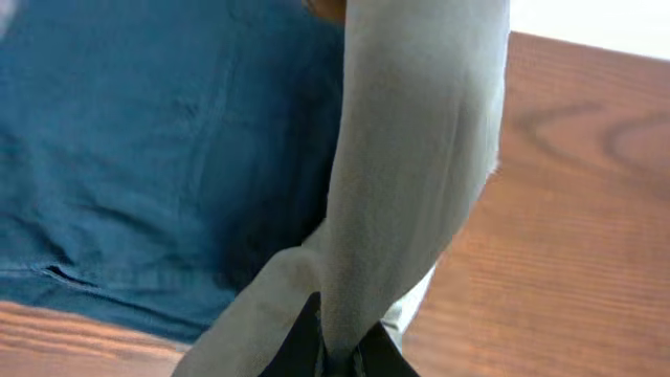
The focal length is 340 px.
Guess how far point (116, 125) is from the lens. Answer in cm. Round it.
25 centimeters
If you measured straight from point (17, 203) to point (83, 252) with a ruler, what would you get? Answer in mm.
53 millimeters
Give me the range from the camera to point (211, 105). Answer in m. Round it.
0.26 meters
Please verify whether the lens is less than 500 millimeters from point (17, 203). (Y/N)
Y
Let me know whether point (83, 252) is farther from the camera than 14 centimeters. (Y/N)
Y
